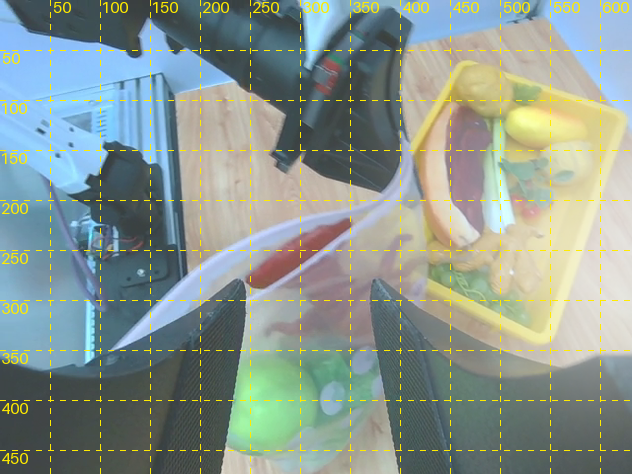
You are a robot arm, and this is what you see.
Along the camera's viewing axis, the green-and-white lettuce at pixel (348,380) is 31.0 cm out.
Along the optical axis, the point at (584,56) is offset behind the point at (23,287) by 11.4 cm.
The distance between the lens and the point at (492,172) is 53.1 cm.
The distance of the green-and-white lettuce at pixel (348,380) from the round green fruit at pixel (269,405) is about 7.2 cm.
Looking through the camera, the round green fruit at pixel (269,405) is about 26.9 cm away.
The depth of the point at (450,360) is 7.0 cm.
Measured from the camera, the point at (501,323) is 42.1 cm away.
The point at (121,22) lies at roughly 21.1 cm from the camera.
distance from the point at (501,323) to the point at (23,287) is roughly 63.6 cm
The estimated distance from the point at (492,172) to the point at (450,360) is 52.5 cm.
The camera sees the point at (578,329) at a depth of 47.0 cm.
